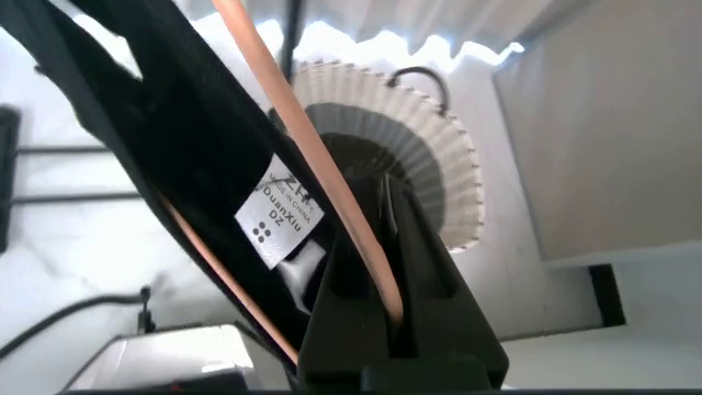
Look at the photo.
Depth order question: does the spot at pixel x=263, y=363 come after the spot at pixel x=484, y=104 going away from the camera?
nope
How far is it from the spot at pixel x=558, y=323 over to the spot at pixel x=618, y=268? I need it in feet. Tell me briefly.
The distance is about 0.9 feet.
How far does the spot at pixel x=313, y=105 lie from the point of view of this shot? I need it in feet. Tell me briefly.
The depth is 2.9 feet.
